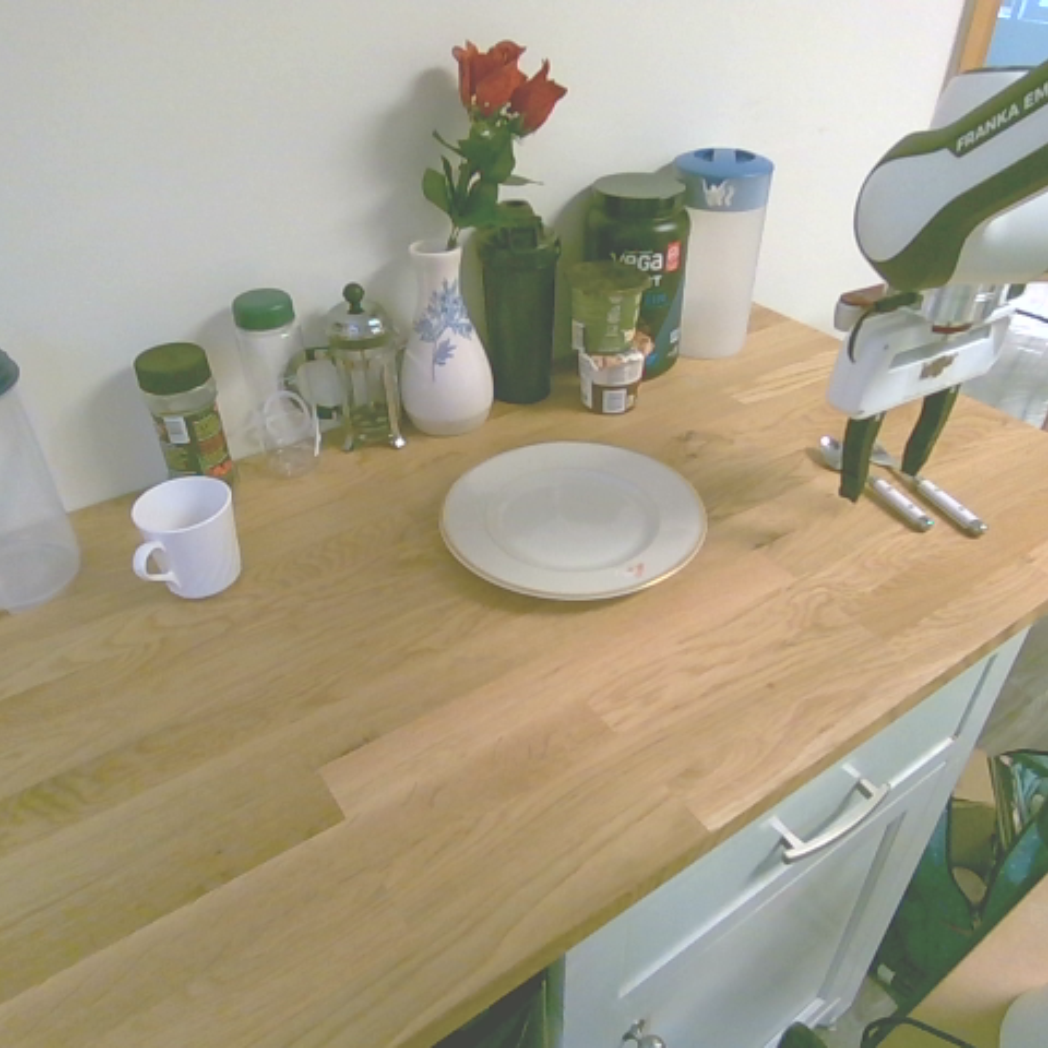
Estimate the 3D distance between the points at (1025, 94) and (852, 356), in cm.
23.9
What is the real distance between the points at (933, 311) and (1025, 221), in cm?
14.0
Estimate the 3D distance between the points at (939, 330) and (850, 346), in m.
0.08
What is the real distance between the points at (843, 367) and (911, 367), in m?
0.07
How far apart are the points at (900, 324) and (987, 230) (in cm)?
15.3
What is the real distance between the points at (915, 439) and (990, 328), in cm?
11.6
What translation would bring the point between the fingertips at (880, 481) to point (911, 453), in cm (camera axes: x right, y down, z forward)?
3.3, -2.8, 1.0
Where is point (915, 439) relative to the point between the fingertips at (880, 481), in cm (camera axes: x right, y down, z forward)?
3.4, -3.9, 0.1
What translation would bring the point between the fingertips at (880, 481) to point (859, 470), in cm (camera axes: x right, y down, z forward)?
-3.9, -0.7, -4.7
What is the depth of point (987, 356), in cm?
76.6
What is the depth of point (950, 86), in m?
0.62
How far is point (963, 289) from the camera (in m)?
0.66
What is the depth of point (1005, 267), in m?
0.56
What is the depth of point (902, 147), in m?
0.55
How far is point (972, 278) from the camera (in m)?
0.57
